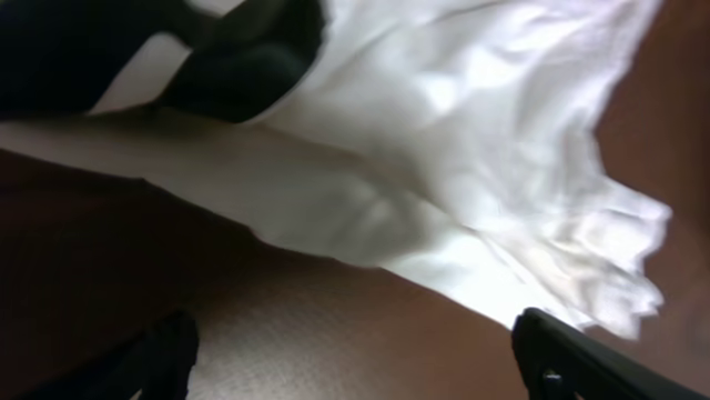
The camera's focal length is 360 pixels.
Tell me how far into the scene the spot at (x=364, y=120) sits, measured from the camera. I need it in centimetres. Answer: roughly 13.3 centimetres
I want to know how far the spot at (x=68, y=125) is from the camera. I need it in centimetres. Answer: roughly 9.4 centimetres
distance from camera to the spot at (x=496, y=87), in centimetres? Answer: roughly 16.3 centimetres
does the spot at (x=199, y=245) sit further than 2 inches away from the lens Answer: yes
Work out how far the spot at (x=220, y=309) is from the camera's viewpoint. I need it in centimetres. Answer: roughly 11.0 centimetres
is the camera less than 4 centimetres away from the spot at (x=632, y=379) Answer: no
